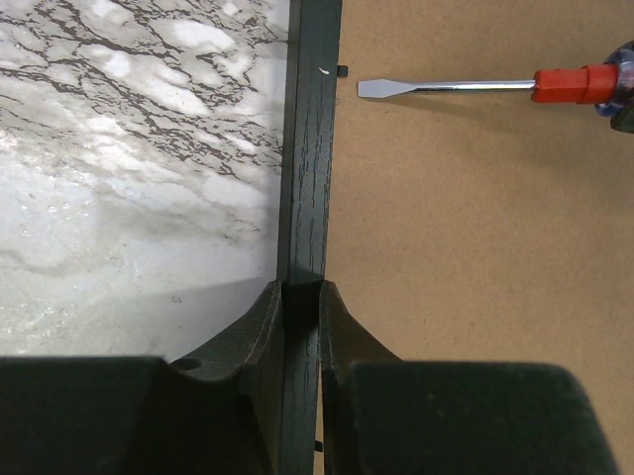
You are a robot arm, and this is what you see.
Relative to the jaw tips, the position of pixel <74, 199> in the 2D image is higher.
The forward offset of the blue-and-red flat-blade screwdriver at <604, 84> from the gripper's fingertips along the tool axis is 3.7 cm.
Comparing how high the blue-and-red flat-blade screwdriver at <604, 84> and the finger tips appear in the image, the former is higher.
